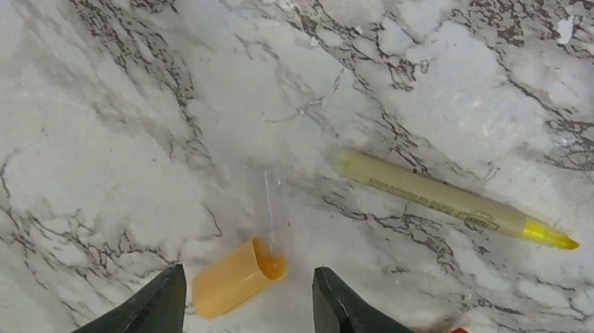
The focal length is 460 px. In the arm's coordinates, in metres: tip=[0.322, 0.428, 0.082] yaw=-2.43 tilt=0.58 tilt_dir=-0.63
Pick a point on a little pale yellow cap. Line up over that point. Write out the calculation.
Little pale yellow cap: pixel (247, 271)
Going straight down, the gripper lands at: (273, 217)
Offset right in the image: about -0.010 m
Offset up in the image: about -0.019 m
Image right, in the arm's axes = (cos(yaw), sin(yaw)) = (cos(-2.43), sin(-2.43)) = (-0.757, -0.653)
Image up, in the arm's axes = (-sin(yaw), cos(yaw)) = (0.653, -0.757)
Move = offset right * image right + offset up * image up = -0.010 * (-0.757, -0.653) + (-0.019) * (0.653, -0.757) = (-0.005, 0.021) m
New position = tip + move = (0.322, 0.428) + (-0.005, 0.021) = (0.317, 0.449) m
Distance to move = sqrt((-0.005)^2 + 0.021^2) = 0.022 m
Lined up before moving (within 0.02 m)? 0.022 >= 0.02, so no
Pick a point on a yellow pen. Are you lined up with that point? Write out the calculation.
Yellow pen: pixel (494, 216)
Going straight down, the gripper lands at: (273, 217)
Offset right in the image: about 0.090 m
Offset up in the image: about 0.007 m
Image right, in the arm's axes = (cos(yaw), sin(yaw)) = (cos(-2.43), sin(-2.43)) = (-0.757, -0.653)
Image up, in the arm's axes = (-sin(yaw), cos(yaw)) = (0.653, -0.757)
Move = offset right * image right + offset up * image up = 0.090 * (-0.757, -0.653) + 0.007 * (0.653, -0.757) = (-0.064, -0.064) m
New position = tip + move = (0.322, 0.428) + (-0.064, -0.064) = (0.258, 0.364) m
Distance to move = sqrt((-0.064)^2 + (-0.064)^2) = 0.091 m
Lined up (within 0.02 m)? 0.091 >= 0.02, so no
